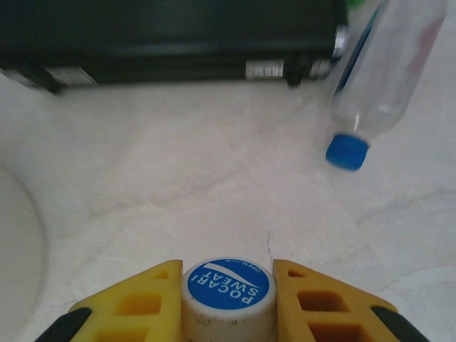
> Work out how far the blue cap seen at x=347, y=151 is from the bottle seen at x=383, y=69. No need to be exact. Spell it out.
Seventy-two millimetres
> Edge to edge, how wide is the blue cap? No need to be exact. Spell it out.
Twenty-nine millimetres
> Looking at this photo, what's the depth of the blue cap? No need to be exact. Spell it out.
Two hundred twenty-nine millimetres
